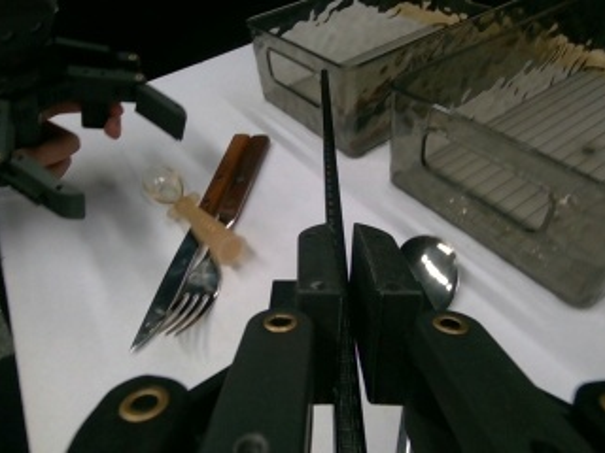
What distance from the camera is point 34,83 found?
0.811 ft

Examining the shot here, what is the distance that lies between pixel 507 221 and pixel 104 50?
28.3 cm

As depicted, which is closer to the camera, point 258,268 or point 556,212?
point 556,212

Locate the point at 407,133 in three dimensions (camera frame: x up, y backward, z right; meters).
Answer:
(0.059, -0.258, 0.066)

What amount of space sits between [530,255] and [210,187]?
8.57 inches

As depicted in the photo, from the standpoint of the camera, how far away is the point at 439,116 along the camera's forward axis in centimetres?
22.8

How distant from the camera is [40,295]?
270 millimetres

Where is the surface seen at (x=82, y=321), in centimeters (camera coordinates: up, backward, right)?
(-5.9, -25.1, -13.5)

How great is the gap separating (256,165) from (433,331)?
0.278 meters

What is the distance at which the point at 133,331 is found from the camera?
24.1 cm

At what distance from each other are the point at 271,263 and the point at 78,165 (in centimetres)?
23.4

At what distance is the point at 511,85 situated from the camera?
0.332 meters

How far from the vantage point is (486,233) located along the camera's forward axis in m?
0.242

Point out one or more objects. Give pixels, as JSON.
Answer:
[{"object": "thin black chopstick", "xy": [328, 161]}]

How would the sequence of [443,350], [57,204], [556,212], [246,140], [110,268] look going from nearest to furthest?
[443,350]
[556,212]
[57,204]
[110,268]
[246,140]

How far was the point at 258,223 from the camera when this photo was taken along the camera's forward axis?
29.2cm

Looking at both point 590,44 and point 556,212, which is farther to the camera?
point 590,44

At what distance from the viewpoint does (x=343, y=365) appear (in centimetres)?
8.0
